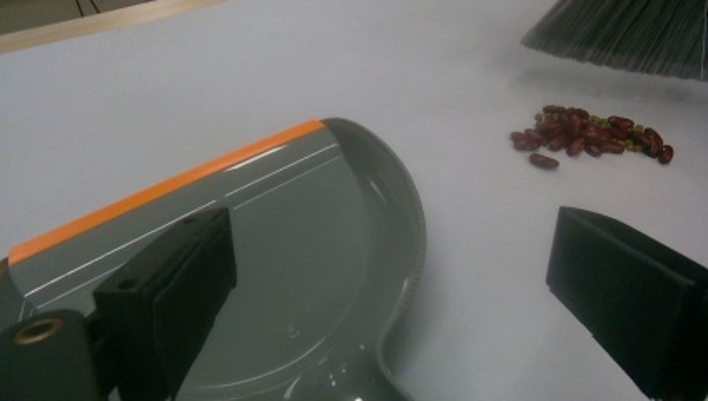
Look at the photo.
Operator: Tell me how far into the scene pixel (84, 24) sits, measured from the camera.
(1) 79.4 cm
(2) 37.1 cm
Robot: (2) 37.1 cm
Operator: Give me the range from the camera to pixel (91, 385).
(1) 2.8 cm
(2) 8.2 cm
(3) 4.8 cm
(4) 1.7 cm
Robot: (3) 4.8 cm
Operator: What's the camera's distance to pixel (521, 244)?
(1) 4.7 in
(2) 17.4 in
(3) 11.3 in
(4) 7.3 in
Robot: (4) 7.3 in
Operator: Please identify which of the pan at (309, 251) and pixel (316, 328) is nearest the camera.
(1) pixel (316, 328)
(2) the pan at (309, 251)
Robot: (1) pixel (316, 328)
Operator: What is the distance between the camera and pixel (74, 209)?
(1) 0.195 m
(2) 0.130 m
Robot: (1) 0.195 m
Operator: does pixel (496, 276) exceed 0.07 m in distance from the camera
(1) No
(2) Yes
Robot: (2) Yes
